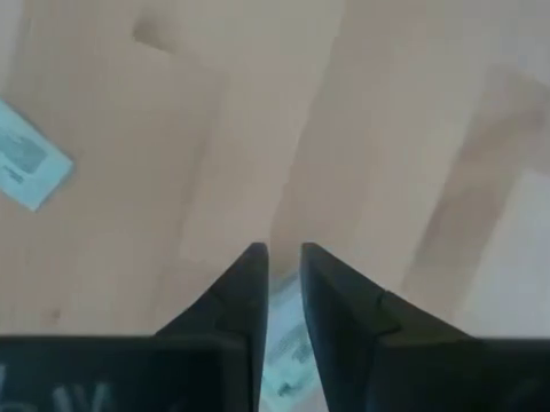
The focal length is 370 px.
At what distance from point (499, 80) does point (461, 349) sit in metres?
0.222

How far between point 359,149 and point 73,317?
0.171 m

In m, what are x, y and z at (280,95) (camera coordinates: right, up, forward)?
(0.002, 0.055, 0.186)

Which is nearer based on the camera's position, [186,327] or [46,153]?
[186,327]

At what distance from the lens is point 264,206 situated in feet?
0.641

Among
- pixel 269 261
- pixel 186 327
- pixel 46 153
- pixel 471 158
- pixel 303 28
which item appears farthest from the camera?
pixel 471 158

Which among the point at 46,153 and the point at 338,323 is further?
the point at 46,153

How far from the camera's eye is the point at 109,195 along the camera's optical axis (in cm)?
17.3

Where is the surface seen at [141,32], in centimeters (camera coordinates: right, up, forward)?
(-6.0, 7.8, 16.3)

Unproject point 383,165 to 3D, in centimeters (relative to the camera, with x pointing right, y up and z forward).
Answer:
(5.9, 2.2, 20.9)

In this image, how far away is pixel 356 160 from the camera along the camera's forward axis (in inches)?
8.04

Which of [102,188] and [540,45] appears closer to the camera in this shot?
[102,188]

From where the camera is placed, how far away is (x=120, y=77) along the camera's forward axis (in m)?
0.164

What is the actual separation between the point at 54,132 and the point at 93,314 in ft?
0.300

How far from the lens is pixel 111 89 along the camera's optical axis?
0.537ft

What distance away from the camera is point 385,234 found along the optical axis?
0.219 metres

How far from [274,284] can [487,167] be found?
0.467 feet

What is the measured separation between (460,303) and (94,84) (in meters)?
0.244

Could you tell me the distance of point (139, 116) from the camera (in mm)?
169

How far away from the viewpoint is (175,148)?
17.7cm

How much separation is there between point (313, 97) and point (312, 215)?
6.1cm

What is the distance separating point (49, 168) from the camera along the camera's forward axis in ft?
0.533

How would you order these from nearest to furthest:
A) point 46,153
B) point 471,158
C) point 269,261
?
1. point 46,153
2. point 269,261
3. point 471,158
